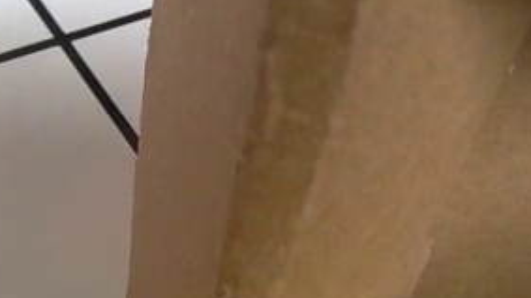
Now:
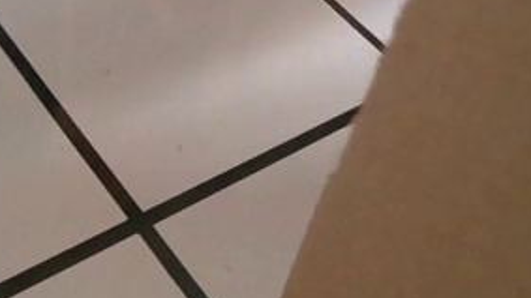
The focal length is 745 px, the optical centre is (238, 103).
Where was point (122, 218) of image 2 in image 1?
hidden
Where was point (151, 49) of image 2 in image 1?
hidden
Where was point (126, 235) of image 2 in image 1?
hidden
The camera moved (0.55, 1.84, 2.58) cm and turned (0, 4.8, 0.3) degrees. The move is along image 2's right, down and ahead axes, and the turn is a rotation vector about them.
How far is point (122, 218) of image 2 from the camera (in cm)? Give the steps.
In image 1: hidden, so can't triangulate
Depth by eye ≈ 16.6 cm
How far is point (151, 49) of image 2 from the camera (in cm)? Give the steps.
In image 1: hidden, so can't triangulate
Depth by eye ≈ 20.5 cm
